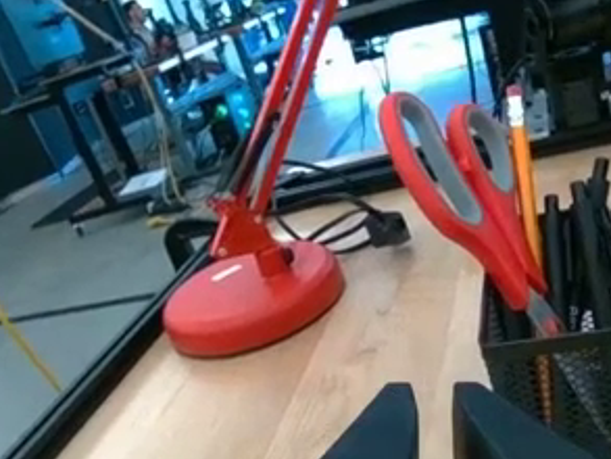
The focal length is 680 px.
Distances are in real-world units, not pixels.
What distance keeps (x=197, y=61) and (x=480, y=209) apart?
180.68 inches

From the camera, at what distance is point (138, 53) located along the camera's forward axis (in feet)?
14.437

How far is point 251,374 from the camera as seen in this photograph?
45.7cm

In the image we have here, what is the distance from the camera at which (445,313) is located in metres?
0.445

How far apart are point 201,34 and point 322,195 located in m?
4.156

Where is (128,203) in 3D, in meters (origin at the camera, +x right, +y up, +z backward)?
(-1.110, 0.154, -4.423)

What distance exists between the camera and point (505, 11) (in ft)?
3.785

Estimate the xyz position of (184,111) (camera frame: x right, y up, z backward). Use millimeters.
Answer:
(-777, 759, -4588)

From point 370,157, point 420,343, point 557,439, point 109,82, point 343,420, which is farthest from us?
point 109,82

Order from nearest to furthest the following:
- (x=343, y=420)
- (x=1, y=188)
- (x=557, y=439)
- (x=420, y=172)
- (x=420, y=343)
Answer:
(x=557, y=439)
(x=420, y=172)
(x=343, y=420)
(x=420, y=343)
(x=1, y=188)

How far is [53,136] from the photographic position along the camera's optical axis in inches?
216.13

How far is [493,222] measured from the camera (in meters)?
0.266

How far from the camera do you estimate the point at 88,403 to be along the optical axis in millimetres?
484

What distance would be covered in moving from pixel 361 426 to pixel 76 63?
4.476m

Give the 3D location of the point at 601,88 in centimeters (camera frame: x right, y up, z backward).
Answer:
(28.7, 13.6, -64.1)

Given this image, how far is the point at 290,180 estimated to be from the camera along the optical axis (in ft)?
2.648

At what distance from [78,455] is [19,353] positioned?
8.927 feet

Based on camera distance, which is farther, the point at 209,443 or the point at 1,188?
the point at 1,188

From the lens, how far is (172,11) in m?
4.724

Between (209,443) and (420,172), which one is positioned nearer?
(420,172)

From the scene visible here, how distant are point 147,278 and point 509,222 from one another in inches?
122.58

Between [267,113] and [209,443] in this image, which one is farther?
[267,113]

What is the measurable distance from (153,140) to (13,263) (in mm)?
1184
